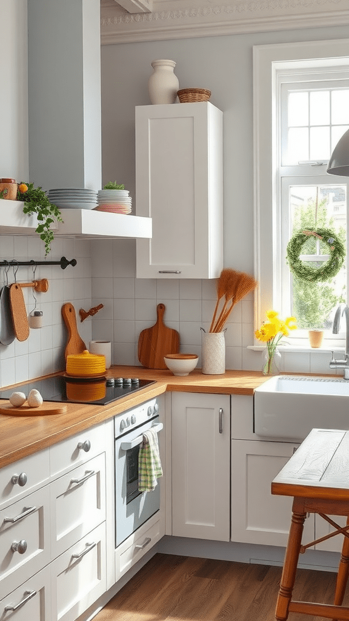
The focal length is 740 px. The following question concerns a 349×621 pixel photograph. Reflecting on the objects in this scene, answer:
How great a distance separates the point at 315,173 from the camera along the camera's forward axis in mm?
3994

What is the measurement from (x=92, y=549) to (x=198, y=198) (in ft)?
5.95

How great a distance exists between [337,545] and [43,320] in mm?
1790

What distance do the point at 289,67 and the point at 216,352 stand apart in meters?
1.57

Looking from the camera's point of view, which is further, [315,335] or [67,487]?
[315,335]

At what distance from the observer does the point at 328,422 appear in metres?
3.30

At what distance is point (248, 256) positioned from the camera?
400 cm

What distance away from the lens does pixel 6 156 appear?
10.0 ft

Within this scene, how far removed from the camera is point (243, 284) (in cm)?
391

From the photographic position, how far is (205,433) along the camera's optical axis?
11.7 ft

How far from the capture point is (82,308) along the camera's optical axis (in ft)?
13.7

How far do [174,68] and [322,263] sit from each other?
1.35 metres

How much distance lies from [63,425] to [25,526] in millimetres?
389

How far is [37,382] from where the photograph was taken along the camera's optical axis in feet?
11.6

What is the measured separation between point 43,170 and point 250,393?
1389 millimetres

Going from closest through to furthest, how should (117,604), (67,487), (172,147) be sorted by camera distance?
(67,487)
(117,604)
(172,147)

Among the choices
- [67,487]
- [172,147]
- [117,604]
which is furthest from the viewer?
[172,147]

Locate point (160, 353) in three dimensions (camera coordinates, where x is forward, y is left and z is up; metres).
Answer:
(4.10, 0.08, -0.24)

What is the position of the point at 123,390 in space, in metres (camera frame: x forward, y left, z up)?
(3.33, 0.23, -0.36)

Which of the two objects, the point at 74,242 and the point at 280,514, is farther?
the point at 74,242

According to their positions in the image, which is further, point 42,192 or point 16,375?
point 16,375

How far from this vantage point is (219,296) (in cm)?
397

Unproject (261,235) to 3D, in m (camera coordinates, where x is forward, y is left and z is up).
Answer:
(3.95, -0.47, 0.40)
